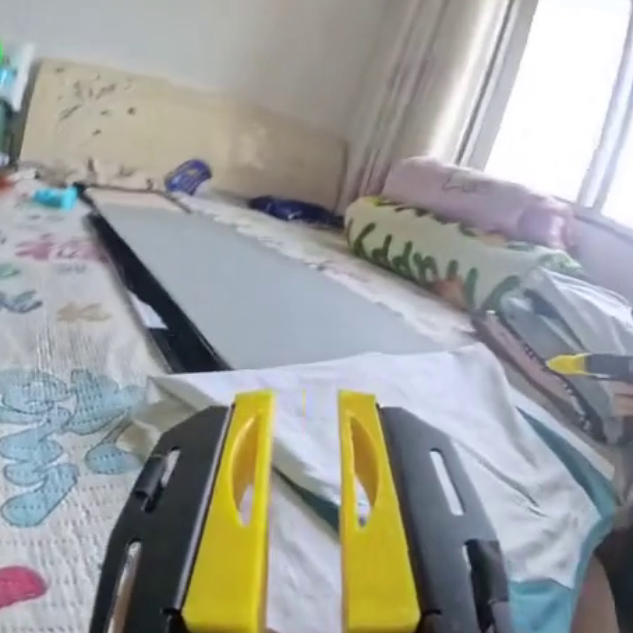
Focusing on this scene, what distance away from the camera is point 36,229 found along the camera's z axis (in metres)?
1.328

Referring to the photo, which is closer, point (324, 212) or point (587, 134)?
point (587, 134)

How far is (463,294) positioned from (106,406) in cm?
207.1

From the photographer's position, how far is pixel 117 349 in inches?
25.32

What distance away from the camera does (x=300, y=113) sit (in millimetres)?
4210

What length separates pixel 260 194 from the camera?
4.190 m

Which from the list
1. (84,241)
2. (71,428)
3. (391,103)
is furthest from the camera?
(391,103)

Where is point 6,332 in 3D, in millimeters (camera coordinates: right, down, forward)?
(-576, 6, 593)

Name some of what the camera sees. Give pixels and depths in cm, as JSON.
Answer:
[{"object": "rolled quilt", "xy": [442, 248], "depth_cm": 232.2}]

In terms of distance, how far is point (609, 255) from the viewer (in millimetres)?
2427

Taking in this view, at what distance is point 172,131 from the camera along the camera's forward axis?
3472 mm

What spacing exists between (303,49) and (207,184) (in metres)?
1.950

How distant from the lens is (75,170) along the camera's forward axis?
250.7 centimetres

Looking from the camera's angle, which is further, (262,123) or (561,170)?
(262,123)

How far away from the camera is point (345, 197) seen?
4.511 m

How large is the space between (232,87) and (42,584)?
4375 millimetres

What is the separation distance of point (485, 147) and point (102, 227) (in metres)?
3.646

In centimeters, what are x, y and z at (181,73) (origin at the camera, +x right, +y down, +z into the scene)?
(-126.9, -242.4, 335.8)
